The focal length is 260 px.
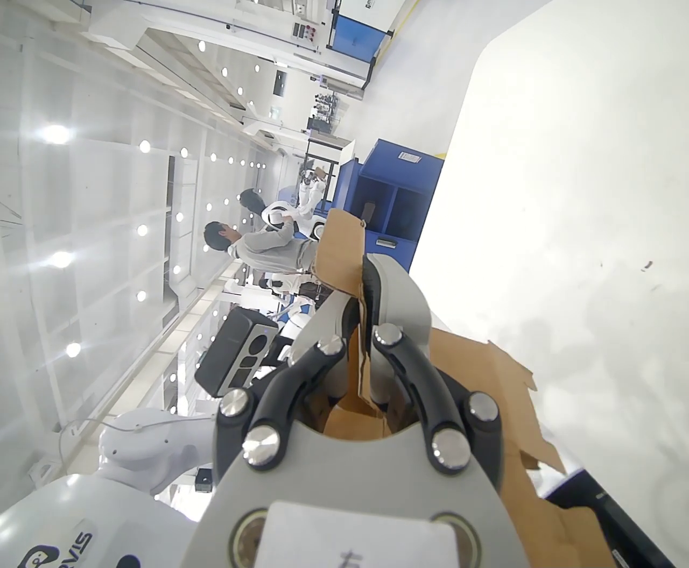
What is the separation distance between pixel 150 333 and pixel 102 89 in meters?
3.90

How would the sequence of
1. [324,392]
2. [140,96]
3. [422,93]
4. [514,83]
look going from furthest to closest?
[140,96] > [422,93] > [514,83] > [324,392]

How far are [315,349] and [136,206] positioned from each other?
5.24 m

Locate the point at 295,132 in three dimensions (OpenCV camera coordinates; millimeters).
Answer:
(-1381, -3293, 6163)

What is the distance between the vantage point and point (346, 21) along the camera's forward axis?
4.20m

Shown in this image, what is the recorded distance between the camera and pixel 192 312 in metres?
5.37

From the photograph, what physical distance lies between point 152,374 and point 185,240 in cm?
265.1

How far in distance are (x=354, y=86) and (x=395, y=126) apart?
9.037 feet

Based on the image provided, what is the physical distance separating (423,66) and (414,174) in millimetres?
2518

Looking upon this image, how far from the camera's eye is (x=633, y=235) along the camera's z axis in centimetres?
24.9

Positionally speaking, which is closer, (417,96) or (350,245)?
(350,245)

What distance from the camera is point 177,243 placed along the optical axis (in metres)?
5.06

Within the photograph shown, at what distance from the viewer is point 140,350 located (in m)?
4.28

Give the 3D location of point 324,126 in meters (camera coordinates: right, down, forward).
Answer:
(-0.675, -3.429, 6.193)

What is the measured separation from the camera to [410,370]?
75mm

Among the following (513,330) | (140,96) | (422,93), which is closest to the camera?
(513,330)

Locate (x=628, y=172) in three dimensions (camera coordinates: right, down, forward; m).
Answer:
(0.301, -0.103, 0.263)

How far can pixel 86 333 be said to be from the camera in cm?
321.3

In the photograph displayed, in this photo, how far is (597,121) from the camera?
0.30m

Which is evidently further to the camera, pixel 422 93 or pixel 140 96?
pixel 140 96

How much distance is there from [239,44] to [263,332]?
549.6cm

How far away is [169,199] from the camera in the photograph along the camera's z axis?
15.672 feet
